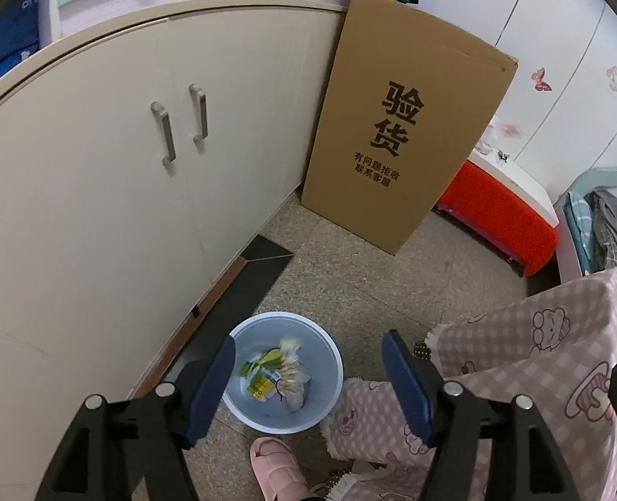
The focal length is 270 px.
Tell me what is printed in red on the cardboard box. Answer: The printing is black, not red.
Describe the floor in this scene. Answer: The floor is a speckled grey-brown hard surface.
dist the pale blue bin at (331, 394) to the spot at (92, 287), in m? Reply in plain English. Answer: roughly 0.474 m
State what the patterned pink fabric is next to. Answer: The patterned pink fabric is next to a round bin on the floor.
